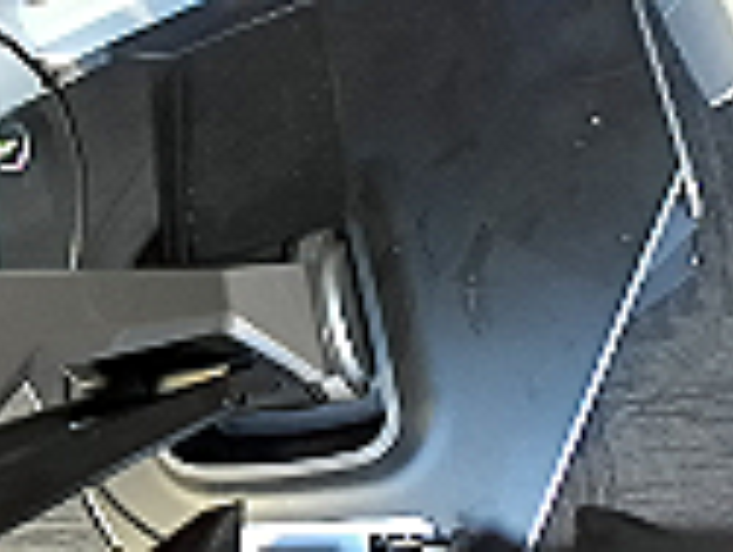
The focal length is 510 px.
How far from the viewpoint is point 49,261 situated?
19.87 inches

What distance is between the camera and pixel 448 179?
40.8cm

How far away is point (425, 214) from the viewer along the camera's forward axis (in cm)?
40.9

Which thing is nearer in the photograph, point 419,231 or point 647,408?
point 419,231

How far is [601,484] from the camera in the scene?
2.112 ft

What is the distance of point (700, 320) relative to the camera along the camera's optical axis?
0.616m

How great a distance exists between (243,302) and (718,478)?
620 millimetres

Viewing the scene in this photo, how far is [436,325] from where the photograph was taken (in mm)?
398

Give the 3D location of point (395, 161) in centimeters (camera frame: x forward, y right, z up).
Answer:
(42.0, 2.3, 9.3)

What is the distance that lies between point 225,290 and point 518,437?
9.61 inches

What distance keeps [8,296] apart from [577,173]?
363mm

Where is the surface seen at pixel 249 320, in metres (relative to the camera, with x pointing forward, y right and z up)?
(0.266, -0.062, -0.023)

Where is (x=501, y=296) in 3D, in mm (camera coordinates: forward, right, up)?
(389, 99, -15)

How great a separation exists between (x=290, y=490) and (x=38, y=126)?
45.9 cm

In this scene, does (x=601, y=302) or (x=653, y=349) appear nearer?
(x=601, y=302)

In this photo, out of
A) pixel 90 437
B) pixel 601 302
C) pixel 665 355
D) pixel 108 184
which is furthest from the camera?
pixel 665 355

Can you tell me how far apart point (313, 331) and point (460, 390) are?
0.134m

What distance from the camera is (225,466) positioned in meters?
0.410

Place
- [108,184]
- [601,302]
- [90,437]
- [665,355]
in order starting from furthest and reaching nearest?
[665,355]
[108,184]
[601,302]
[90,437]

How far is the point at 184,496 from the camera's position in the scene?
43.5 centimetres

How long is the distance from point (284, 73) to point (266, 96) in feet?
0.094

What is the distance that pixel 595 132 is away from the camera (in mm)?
384

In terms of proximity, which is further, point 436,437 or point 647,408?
point 647,408
